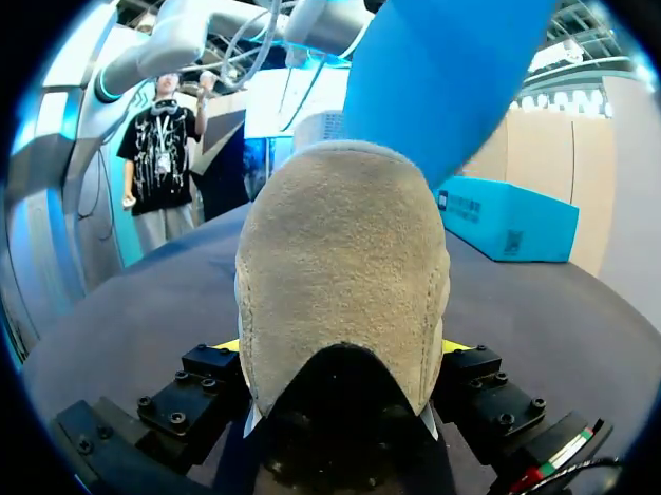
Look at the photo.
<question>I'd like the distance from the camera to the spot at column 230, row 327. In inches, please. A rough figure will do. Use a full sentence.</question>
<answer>The spot at column 230, row 327 is at a depth of 7 inches.</answer>
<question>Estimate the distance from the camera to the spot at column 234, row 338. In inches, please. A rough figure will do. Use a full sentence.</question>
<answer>Seen from the camera, the spot at column 234, row 338 lies at a depth of 6 inches.</answer>
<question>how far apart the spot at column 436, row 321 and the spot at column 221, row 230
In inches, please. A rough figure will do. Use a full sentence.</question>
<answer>Measured point to point, the spot at column 436, row 321 and the spot at column 221, row 230 are 19 inches apart.</answer>
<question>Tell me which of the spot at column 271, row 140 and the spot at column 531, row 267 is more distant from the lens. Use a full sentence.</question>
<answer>In terms of distance to the camera, between the spot at column 271, row 140 and the spot at column 531, row 267 the larger belongs to the spot at column 271, row 140.</answer>
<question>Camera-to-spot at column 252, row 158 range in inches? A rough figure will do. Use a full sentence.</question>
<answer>The depth at the spot at column 252, row 158 is 77 inches.</answer>
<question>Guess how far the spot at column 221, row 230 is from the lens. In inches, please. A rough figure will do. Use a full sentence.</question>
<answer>As far as I can tell, the spot at column 221, row 230 is 18 inches from the camera.</answer>
